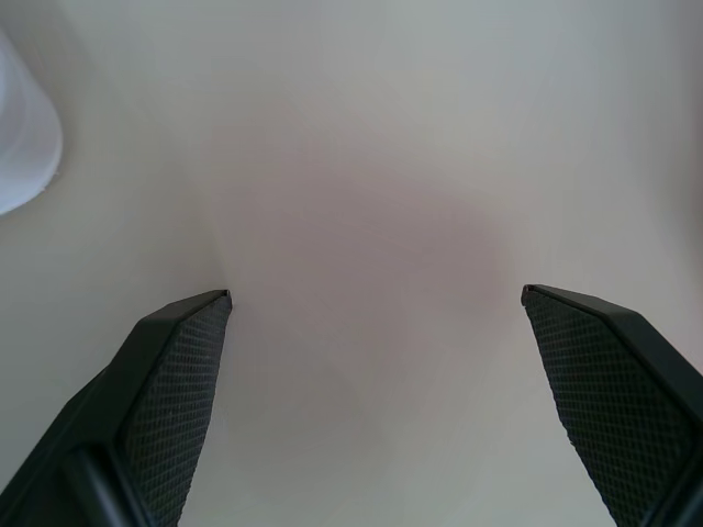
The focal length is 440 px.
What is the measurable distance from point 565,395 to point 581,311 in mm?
18

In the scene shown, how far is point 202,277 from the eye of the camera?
10.0 centimetres

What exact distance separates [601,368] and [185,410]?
0.231ft

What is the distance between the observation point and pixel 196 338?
3.13 inches

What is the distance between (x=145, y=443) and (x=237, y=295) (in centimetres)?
4.5

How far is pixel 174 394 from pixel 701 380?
0.255ft

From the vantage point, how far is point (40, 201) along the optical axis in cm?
9.4

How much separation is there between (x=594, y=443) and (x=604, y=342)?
18 millimetres

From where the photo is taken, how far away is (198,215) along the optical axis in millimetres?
100

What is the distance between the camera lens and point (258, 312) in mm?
101

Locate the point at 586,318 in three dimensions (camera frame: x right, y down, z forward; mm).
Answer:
(42, 10, 76)

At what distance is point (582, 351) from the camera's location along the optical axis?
7.7cm

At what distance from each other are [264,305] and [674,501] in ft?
0.265

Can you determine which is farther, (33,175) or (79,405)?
(33,175)

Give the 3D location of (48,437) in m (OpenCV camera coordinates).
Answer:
(-0.039, 0.023, 0.056)

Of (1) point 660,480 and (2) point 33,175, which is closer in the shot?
(1) point 660,480

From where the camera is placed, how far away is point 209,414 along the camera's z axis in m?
0.087

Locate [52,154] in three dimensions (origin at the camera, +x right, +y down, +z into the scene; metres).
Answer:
(-0.063, -0.023, 0.092)

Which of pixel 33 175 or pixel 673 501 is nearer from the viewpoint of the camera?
pixel 673 501

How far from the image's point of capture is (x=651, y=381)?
0.201 ft

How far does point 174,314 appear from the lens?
0.076 meters
